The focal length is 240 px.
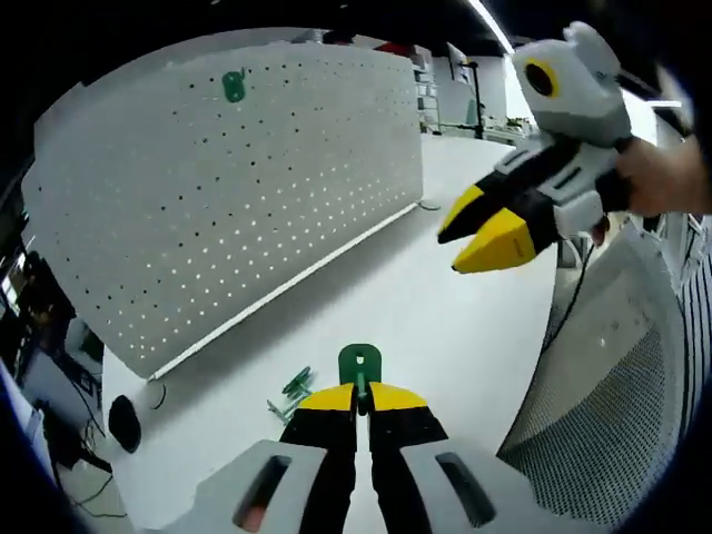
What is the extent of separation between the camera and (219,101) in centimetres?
18.7

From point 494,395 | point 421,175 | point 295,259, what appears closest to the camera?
point 494,395

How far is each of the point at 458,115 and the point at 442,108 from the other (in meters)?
0.362

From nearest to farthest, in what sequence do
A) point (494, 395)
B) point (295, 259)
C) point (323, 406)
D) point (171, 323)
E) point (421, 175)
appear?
point (323, 406) < point (494, 395) < point (171, 323) < point (295, 259) < point (421, 175)

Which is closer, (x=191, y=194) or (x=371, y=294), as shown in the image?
(x=191, y=194)

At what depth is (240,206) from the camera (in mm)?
272

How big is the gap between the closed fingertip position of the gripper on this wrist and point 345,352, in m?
0.010

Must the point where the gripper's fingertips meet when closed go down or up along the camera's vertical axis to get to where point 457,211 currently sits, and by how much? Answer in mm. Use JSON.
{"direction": "up", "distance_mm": 92}

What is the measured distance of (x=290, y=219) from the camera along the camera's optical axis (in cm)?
33.6

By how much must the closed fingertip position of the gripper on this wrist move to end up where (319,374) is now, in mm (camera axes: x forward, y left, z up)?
(128, 42, -66)

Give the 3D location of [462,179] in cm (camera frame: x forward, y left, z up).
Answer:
(70.1, -35.4, 32.0)

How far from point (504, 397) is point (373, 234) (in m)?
0.379

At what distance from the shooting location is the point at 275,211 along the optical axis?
31.3 cm

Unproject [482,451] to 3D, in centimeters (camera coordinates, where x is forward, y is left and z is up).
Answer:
(15.4, -11.9, -17.0)

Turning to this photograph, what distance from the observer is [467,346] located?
252 mm

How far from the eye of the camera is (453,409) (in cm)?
19.7

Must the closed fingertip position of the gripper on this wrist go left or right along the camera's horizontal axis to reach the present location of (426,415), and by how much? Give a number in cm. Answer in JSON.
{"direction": "right", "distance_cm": 2.6}

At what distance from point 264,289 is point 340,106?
1.047ft

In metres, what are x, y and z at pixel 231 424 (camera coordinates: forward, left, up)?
(0.202, 0.146, -0.174)

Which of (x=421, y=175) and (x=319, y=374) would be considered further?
(x=421, y=175)

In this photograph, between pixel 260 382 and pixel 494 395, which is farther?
pixel 260 382

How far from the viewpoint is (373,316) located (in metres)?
0.311

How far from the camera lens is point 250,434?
0.194m

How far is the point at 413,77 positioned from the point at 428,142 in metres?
1.098

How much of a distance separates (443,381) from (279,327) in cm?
22.6

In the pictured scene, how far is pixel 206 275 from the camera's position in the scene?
27.0 centimetres

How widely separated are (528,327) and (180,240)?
18.17 inches
